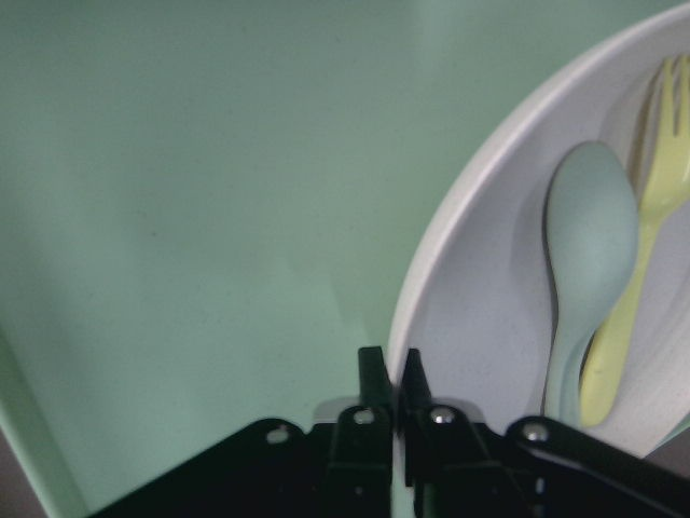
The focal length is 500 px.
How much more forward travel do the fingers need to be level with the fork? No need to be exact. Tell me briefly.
I'd say 0.02 metres.

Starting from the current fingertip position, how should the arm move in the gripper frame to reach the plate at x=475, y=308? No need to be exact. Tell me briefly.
Travel 0.03 metres right, 0.02 metres up and 0.02 metres forward.

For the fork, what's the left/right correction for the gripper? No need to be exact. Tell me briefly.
Roughly 0.09 metres right.

